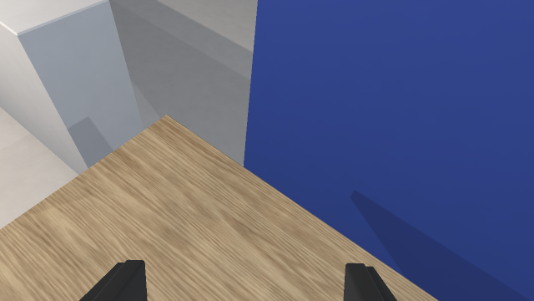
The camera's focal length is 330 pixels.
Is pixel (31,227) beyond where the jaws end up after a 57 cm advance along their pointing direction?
no
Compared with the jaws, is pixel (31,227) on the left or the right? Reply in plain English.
With respect to the fingers, pixel (31,227) is located on the left.
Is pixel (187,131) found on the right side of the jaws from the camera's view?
no
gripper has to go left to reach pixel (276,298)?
no
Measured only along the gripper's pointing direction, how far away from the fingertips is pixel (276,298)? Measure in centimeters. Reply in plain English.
Looking down the gripper's axis, the fingertips are behind pixel (276,298) by 21.8 cm.
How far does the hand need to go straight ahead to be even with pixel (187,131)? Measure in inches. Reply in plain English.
Pixel (187,131) lies ahead of the gripper tips, along the gripper axis, by 15.5 in.
